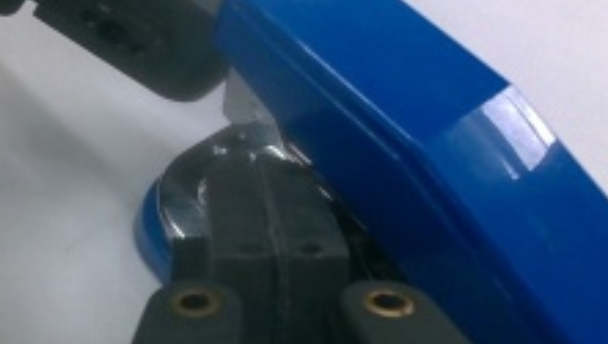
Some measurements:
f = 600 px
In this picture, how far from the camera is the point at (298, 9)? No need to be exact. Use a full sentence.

Looking through the camera, the point at (298, 9) is about 0.08 metres away.

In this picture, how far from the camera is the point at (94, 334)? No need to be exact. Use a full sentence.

Looking through the camera, the point at (94, 334) is about 0.11 metres away.

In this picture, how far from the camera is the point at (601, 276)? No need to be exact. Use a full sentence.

Looking through the camera, the point at (601, 276) is about 0.07 metres away.

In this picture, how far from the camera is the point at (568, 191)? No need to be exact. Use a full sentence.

Looking through the camera, the point at (568, 191) is about 0.07 metres away.

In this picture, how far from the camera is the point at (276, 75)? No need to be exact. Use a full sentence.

Looking through the camera, the point at (276, 75) is about 0.08 metres away.

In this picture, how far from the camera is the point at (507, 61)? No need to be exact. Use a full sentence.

Looking through the camera, the point at (507, 61) is about 0.19 metres away.

